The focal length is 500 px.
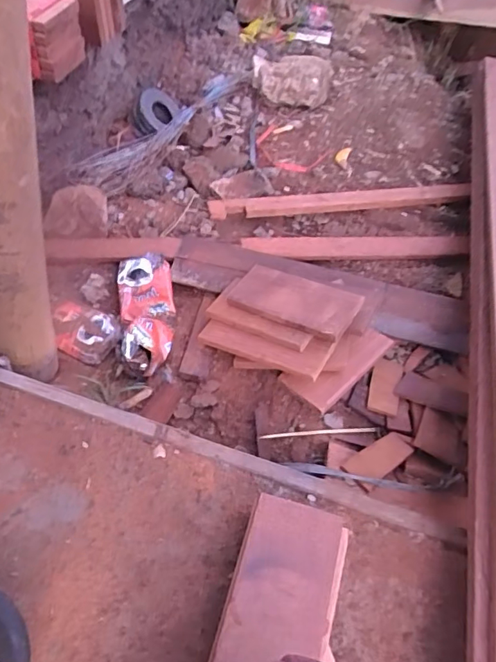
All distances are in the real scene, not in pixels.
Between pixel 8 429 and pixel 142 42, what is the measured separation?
0.67m

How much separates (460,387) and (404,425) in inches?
3.26

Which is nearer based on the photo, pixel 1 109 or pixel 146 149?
pixel 1 109

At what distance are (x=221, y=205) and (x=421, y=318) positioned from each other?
315 millimetres

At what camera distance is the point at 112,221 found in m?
0.69

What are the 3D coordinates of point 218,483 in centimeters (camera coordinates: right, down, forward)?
(-2.5, 13.2, 43.9)

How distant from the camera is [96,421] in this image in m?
0.46

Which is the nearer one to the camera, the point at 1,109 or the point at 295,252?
the point at 1,109

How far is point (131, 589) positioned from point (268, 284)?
1.103 ft

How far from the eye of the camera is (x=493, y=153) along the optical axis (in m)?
0.69

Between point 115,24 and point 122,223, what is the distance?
0.24 metres

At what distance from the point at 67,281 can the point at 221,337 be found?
23.4 cm

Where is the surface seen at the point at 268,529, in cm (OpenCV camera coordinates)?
(1.5, 14.6, 37.1)

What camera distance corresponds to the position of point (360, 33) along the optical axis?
1.19 meters

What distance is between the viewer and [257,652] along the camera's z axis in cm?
32.4

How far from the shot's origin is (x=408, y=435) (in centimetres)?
52.2

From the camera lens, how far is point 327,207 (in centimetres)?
73.3

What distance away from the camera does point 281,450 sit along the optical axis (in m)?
0.52

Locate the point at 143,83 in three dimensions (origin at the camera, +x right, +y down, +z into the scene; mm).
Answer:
(-175, -415, 846)

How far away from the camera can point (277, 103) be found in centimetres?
91.4

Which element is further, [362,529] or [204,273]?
[204,273]

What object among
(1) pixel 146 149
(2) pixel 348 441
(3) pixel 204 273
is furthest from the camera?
(1) pixel 146 149

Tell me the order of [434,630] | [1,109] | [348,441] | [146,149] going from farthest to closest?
[146,149] > [348,441] > [434,630] > [1,109]
